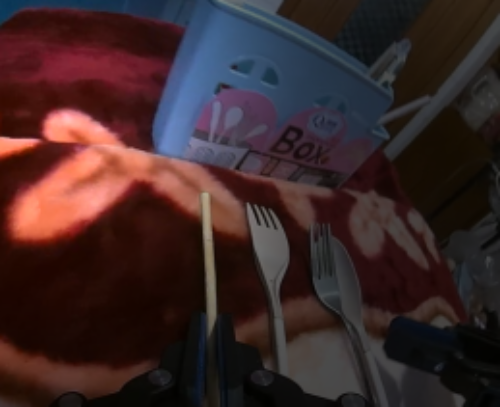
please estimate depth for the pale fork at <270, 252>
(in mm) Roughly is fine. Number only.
165
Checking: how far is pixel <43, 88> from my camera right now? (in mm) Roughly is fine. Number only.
176
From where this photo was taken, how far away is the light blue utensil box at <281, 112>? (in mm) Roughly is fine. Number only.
182
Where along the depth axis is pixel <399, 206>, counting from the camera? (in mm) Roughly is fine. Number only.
326
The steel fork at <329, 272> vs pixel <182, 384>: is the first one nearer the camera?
No.
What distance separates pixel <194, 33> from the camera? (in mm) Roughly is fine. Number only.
152
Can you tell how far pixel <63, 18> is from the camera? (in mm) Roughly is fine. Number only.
269
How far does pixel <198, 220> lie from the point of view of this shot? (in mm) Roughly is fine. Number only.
160
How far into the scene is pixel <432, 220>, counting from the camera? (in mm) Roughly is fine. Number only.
622
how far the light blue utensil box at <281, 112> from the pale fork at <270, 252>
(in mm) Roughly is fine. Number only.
90
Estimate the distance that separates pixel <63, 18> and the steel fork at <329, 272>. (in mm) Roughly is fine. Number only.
425
